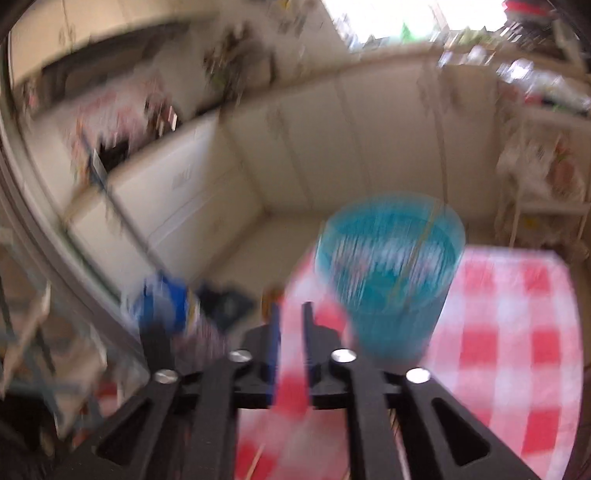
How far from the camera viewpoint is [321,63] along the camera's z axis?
119.4 centimetres

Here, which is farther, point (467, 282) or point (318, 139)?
point (318, 139)

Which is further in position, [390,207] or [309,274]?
[309,274]

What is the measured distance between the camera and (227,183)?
53.52 inches

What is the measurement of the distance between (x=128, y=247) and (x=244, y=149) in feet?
2.777

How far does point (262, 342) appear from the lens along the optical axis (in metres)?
0.089

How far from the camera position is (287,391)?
265mm

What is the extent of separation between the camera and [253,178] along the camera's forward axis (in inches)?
57.84

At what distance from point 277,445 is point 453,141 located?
1.012 metres

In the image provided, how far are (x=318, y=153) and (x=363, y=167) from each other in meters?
0.229

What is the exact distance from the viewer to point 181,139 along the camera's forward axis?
3.521 feet

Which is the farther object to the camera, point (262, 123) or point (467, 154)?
point (262, 123)

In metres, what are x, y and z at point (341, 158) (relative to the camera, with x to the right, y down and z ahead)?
(0.213, -0.381, 1.061)

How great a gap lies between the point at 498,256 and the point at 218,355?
2.887 feet

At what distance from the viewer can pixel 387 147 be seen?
35.34 inches

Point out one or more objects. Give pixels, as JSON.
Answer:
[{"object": "thin pale chopstick", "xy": [414, 252]}]

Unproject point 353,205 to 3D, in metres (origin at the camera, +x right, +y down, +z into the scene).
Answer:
(0.297, -0.178, 1.211)

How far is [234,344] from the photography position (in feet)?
2.916
